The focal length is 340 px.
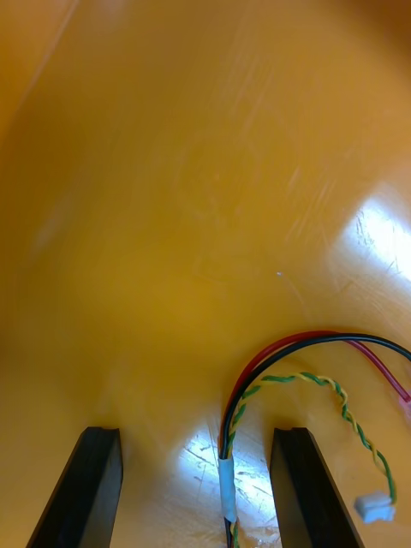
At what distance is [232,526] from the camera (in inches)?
4.29

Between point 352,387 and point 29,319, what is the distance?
0.09 m

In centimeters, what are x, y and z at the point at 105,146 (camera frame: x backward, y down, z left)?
(-8.0, -3.0, 2.2)

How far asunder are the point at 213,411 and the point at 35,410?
2.07 inches

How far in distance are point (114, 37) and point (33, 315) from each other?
71 mm

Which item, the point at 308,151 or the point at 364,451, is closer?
the point at 308,151

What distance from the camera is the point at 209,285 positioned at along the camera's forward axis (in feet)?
0.29

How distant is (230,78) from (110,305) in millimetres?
63

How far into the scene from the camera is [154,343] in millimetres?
94

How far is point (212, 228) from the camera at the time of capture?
0.280ft

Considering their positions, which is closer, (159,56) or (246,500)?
(159,56)

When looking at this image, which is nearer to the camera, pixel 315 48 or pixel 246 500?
pixel 315 48

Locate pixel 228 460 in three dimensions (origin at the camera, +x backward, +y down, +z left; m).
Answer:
(-0.104, 0.058, -0.009)

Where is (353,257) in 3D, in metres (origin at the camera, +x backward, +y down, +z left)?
(-0.088, -0.004, -0.040)

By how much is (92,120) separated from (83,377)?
68 mm

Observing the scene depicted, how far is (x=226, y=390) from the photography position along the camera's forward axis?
98 millimetres

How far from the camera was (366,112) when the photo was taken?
0.08 m

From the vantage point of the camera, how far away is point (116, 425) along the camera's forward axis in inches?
3.95

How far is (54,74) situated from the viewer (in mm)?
76

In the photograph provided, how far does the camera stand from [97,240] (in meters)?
0.09

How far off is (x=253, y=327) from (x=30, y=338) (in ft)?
0.20
